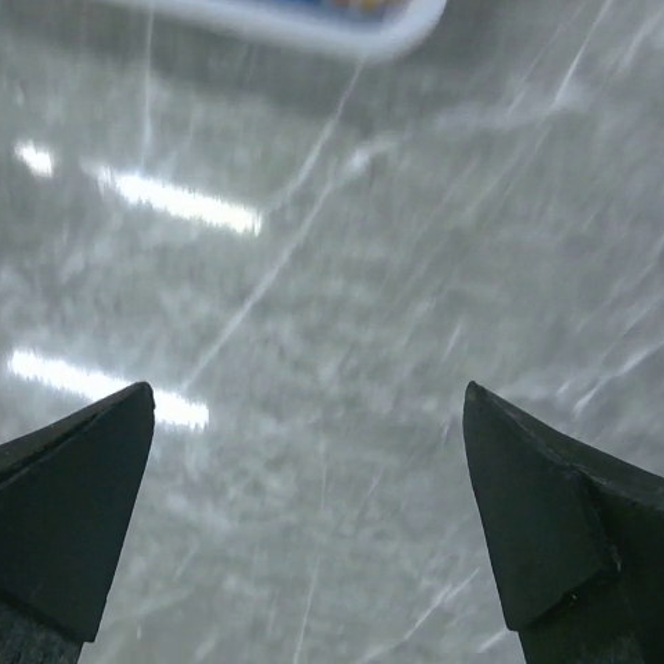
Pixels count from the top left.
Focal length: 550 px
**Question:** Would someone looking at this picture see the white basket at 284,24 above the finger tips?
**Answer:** yes

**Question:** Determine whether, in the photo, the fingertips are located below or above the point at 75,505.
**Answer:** above

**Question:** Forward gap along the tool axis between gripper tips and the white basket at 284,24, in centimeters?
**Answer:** approximately 19.1 cm

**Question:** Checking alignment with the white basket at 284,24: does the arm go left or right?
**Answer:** left

